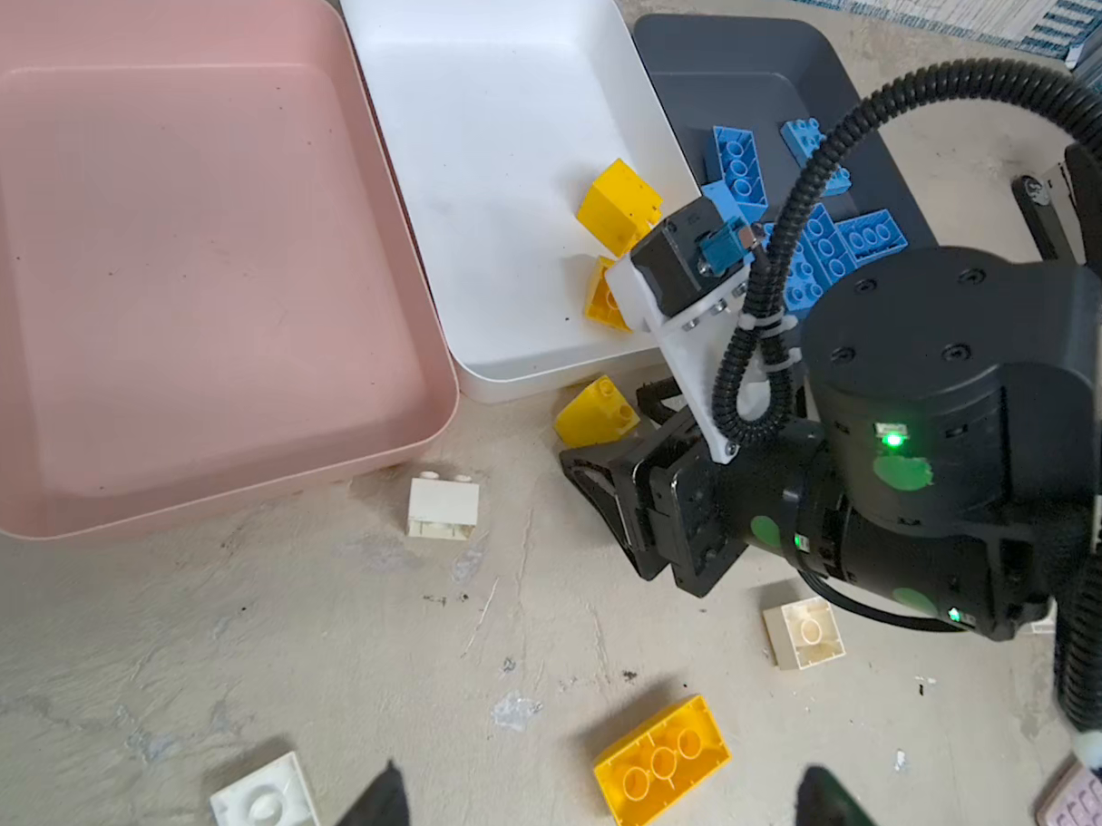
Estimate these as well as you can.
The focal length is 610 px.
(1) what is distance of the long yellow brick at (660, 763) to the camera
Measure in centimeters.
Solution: 29.1 cm.
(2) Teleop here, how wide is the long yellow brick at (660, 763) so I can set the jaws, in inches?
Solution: 1.5 in.
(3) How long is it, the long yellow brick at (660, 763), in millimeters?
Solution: 64 mm.
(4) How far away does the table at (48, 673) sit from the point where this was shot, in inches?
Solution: 9.7 in.
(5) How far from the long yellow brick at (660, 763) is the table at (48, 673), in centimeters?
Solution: 26.1 cm.
